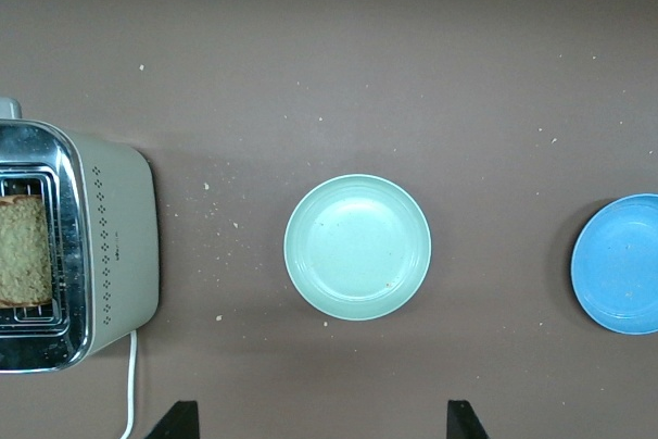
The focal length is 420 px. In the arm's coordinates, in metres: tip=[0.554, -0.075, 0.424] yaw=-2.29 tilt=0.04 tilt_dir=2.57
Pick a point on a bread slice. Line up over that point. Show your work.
Bread slice: pixel (25, 255)
Where the gripper would land: (342, 255)
Error right in the image ~ -0.297 m
Error up in the image ~ 0.032 m
Image right, in the arm's axes = (cos(yaw), sin(yaw)) = (cos(-2.29), sin(-2.29)) = (-0.659, -0.752)
Image up, in the arm's axes = (-sin(yaw), cos(yaw)) = (0.752, -0.659)
Move = error right * image right + error up * image up = -0.297 * (-0.659, -0.752) + 0.032 * (0.752, -0.659) = (0.220, 0.202) m
New position = tip + move = (0.554, -0.075) + (0.220, 0.202) = (0.774, 0.127) m
Length of the move = sqrt(0.220**2 + 0.202**2) = 0.299 m
Lined up before the move (within 0.02 m)? 0.299 >= 0.02, so no
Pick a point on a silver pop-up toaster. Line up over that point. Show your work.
Silver pop-up toaster: pixel (92, 183)
Where the gripper would land: (342, 255)
Error right in the image ~ -0.246 m
Error up in the image ~ 0.101 m
Image right, in the arm's axes = (cos(yaw), sin(yaw)) = (cos(-2.29), sin(-2.29)) = (-0.659, -0.752)
Image up, in the arm's axes = (-sin(yaw), cos(yaw)) = (0.752, -0.659)
Move = error right * image right + error up * image up = -0.246 * (-0.659, -0.752) + 0.101 * (0.752, -0.659) = (0.238, 0.118) m
New position = tip + move = (0.554, -0.075) + (0.238, 0.118) = (0.792, 0.043) m
Length of the move = sqrt(0.238**2 + 0.118**2) = 0.266 m
Lined up before the move (within 0.02 m)? 0.266 >= 0.02, so no
